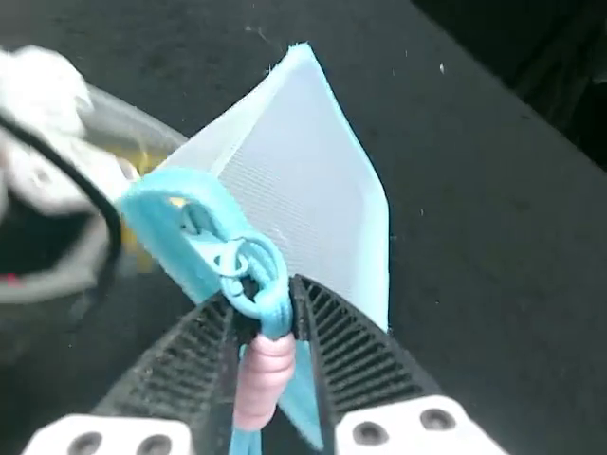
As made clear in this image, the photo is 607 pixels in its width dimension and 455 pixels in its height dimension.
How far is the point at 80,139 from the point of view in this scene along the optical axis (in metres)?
0.274

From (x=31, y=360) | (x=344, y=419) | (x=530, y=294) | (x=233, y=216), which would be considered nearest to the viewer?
(x=344, y=419)

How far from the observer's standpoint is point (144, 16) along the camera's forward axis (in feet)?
1.104

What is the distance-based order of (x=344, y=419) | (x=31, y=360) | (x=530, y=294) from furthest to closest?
(x=530, y=294), (x=31, y=360), (x=344, y=419)

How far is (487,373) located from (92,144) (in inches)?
11.40

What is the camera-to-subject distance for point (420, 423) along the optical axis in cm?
7.6

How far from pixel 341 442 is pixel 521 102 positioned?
0.417m

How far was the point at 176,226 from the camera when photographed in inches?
5.20

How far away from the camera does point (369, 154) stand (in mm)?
330

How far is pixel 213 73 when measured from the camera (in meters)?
0.327

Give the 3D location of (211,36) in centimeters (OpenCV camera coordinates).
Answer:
(-8.1, -15.4, 34.5)

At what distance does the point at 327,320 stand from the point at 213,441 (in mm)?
38

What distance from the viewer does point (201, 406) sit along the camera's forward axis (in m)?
0.083

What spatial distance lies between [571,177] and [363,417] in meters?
0.379

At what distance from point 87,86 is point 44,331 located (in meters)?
0.167

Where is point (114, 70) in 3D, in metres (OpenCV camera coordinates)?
(-0.141, -0.112, 0.305)

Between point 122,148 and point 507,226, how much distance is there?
0.933ft

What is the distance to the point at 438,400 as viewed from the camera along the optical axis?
3.15 inches

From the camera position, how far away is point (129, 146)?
0.281 meters

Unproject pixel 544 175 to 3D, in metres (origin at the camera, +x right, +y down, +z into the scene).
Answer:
(0.201, -0.045, 0.370)

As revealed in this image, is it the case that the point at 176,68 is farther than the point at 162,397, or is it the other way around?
the point at 176,68

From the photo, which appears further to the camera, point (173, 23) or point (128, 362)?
point (173, 23)

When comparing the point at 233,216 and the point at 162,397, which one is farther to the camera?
the point at 233,216
